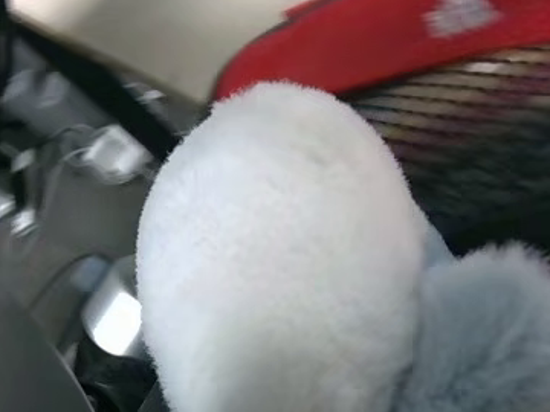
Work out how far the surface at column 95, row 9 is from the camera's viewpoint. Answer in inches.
14.3
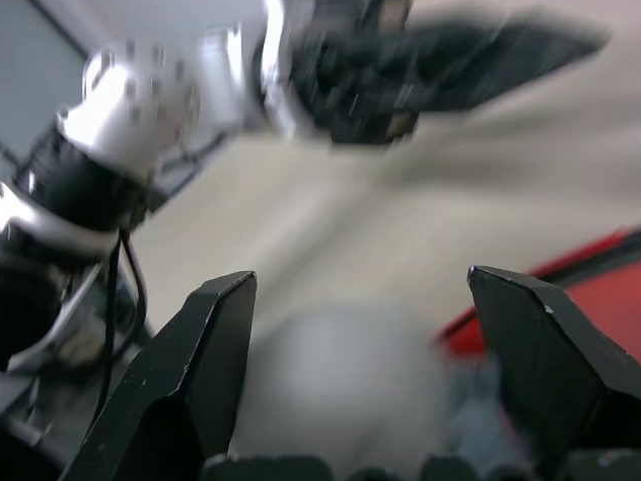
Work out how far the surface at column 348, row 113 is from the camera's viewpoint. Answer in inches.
7.4
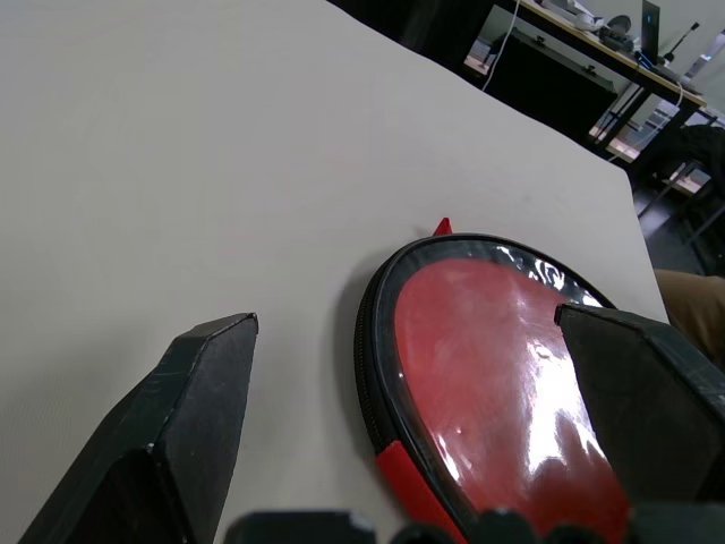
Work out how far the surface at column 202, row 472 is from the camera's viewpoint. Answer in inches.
2.7
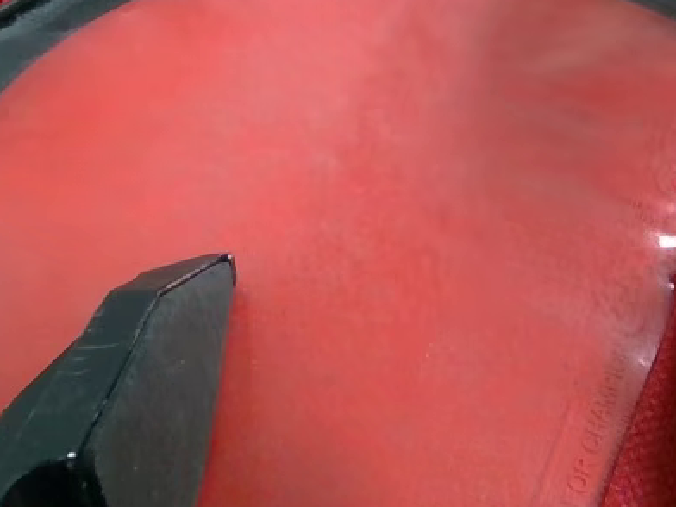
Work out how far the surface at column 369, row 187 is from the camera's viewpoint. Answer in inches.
4.6
